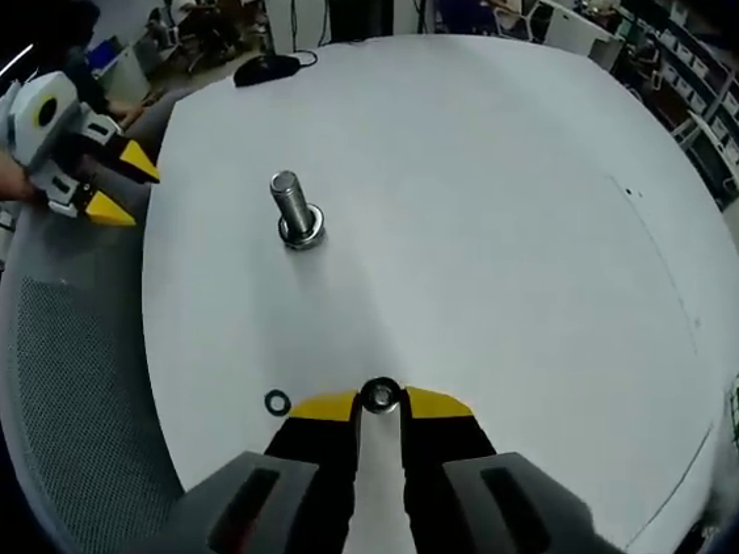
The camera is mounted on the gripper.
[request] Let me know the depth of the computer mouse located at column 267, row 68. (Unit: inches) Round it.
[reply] 13 inches.
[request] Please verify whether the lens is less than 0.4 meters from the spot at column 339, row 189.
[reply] Yes.
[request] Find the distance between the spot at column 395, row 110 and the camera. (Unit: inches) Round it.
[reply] 11 inches.
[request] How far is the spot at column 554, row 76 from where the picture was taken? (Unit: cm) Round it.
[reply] 36 centimeters.
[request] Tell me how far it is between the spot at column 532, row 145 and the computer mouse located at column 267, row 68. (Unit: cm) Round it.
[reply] 41 centimeters.
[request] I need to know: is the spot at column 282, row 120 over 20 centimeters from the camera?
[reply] Yes.
